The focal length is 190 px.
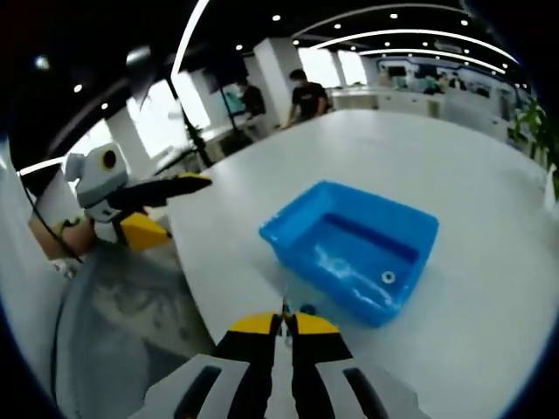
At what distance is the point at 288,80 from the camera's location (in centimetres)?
284.7

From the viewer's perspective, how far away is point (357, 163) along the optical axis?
1.250 feet

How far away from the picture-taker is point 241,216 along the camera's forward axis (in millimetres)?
345

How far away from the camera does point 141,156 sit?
9.387 feet

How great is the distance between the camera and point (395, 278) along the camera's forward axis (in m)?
0.17

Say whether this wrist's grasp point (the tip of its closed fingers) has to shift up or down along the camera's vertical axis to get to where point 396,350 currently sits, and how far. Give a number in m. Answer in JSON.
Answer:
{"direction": "down", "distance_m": 0.051}

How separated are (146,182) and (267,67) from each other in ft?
13.25

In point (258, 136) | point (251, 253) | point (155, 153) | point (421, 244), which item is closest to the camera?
point (421, 244)

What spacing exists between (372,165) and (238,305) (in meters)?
0.37

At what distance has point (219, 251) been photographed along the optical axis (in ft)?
0.94

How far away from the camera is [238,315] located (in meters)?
0.19

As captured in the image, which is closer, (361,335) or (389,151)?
(361,335)

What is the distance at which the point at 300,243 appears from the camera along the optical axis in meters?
0.25

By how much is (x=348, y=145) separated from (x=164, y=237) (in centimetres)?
51.6

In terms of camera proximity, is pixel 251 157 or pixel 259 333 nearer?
pixel 259 333

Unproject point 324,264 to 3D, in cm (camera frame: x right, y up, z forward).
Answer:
(5.0, -4.9, 21.0)

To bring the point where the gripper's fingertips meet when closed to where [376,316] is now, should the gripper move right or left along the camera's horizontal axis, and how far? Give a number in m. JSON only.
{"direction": "right", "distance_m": 0.071}

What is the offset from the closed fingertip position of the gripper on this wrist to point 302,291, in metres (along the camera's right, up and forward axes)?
(0.019, -0.014, 0.069)

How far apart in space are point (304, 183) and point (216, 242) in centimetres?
20.7

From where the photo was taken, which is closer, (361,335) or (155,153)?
(361,335)

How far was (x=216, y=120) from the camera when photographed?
3447 mm

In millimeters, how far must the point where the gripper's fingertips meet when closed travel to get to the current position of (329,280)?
45

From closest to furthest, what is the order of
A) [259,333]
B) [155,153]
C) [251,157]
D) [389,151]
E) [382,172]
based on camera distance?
[259,333] < [382,172] < [389,151] < [251,157] < [155,153]

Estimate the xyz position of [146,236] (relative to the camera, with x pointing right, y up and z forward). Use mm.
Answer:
(-106, -10, 116)

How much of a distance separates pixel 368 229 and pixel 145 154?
4238 millimetres

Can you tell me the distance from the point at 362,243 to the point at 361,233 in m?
0.02

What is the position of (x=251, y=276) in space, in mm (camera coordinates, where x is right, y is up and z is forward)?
(-40, -68, 232)
